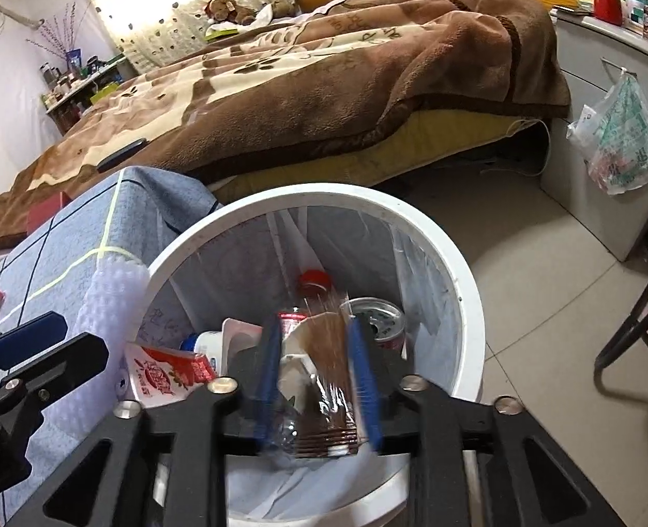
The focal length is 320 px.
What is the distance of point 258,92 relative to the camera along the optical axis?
1.740 feet

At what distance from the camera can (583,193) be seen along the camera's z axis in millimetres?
631

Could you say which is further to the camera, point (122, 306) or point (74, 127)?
point (74, 127)

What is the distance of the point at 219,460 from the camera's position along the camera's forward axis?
0.184ft

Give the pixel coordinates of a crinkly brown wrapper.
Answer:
[328,399]

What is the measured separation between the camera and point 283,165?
55.9 cm

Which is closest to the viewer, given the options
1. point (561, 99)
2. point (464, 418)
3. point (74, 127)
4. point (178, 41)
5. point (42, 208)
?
point (464, 418)

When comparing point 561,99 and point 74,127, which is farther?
point 74,127

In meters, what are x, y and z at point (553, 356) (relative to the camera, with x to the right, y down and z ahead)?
(0.482, 0.202, 0.524)

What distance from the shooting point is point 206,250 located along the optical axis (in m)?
0.245

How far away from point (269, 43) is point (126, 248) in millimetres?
1028

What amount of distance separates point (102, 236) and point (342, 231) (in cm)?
25.7

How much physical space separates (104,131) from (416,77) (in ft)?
2.927

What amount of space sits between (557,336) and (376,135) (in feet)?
1.882

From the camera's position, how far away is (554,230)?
0.709 m

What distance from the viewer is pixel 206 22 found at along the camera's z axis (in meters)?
1.797

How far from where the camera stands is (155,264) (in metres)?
0.225

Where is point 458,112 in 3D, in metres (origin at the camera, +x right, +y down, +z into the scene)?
(0.289, -0.315, 0.578)
